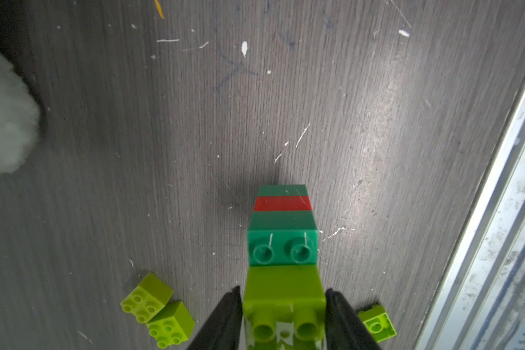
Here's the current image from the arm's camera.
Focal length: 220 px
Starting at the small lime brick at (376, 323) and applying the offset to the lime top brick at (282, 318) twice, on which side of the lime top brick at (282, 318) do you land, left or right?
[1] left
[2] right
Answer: [1] left
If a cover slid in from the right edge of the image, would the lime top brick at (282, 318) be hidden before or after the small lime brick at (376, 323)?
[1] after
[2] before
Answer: [1] after
